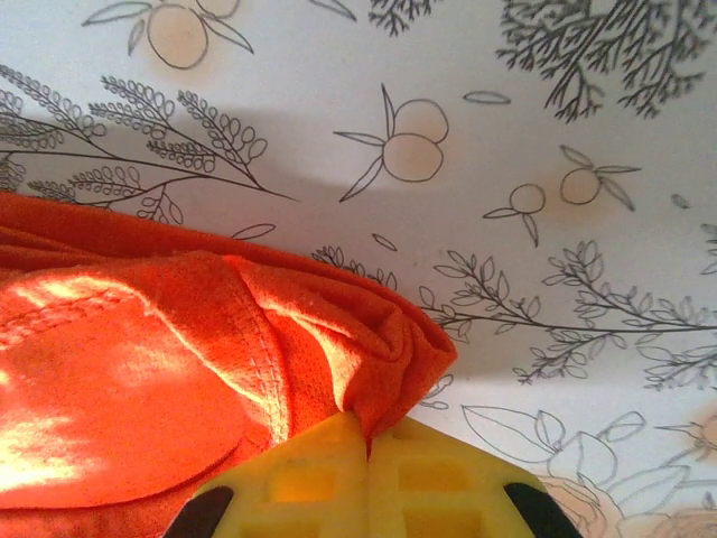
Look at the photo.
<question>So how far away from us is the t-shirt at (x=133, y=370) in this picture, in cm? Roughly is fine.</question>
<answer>10</answer>
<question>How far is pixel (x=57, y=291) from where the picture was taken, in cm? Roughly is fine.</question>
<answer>9</answer>
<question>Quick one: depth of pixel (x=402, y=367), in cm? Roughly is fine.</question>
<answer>9</answer>
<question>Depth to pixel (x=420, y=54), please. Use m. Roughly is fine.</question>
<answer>0.07</answer>
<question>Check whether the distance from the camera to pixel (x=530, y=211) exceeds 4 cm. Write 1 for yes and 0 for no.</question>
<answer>1</answer>
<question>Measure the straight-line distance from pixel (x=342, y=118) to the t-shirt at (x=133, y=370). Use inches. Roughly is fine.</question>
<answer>3</answer>
